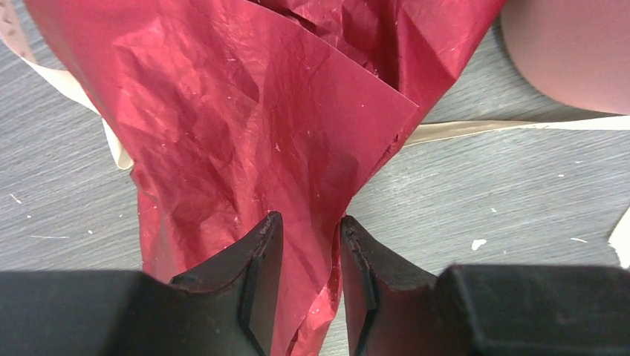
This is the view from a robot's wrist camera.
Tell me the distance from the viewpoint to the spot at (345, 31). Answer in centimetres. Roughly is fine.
around 15 centimetres
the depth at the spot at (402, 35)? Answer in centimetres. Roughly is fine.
around 13 centimetres
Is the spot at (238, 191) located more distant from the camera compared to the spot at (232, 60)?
yes
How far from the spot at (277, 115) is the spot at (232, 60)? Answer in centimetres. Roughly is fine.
around 3 centimetres
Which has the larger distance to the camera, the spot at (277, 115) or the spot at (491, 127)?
the spot at (491, 127)
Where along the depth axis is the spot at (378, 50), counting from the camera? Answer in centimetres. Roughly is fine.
around 14 centimetres
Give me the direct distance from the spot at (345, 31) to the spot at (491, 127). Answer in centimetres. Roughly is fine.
around 10 centimetres
